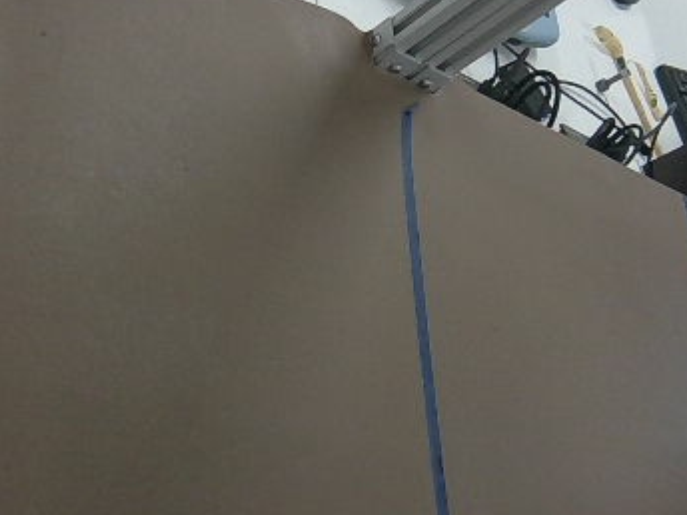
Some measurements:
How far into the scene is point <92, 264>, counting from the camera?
47 centimeters

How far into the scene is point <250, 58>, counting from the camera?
60 centimeters

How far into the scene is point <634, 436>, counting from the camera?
73 centimeters

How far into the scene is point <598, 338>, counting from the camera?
75 centimeters

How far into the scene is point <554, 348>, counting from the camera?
70 centimeters

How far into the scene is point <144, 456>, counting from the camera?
45 centimeters

